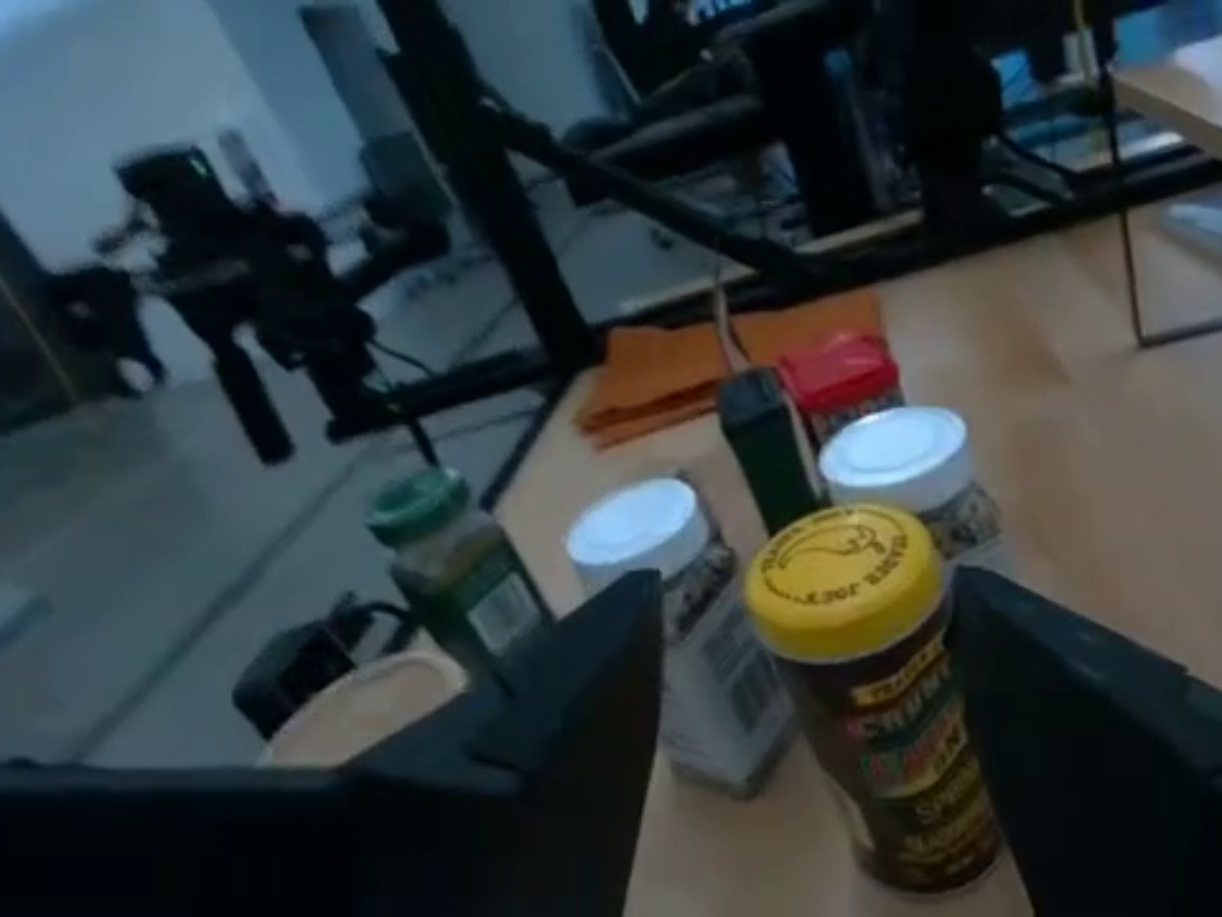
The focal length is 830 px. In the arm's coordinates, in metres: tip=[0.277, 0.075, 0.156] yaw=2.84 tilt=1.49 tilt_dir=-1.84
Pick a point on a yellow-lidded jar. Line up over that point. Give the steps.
Yellow-lidded jar: at (861, 673)
Going straight down, the gripper lands: below the image
Error right in the image ≈ -0.002 m
Error up in the image ≈ 0.062 m
Image right, in the arm's axes = (cos(yaw), sin(yaw)) = (cos(2.84), sin(2.84)) = (-0.955, 0.297)
Image up, in the arm's axes = (-sin(yaw), cos(yaw)) = (-0.297, -0.955)
Move = error right × image right + error up × image up = -0.002 × (-0.955, 0.297) + 0.062 × (-0.297, -0.955) = (-0.017, -0.060) m
New position = tip + move = (0.277, 0.075) + (-0.017, -0.060) = (0.260, 0.015) m
Distance to move = √((-0.017)² + (-0.060)²) = 0.062 m
Lined up to begin with (within 0.02 m)? 0.062 ≥ 0.02, so no
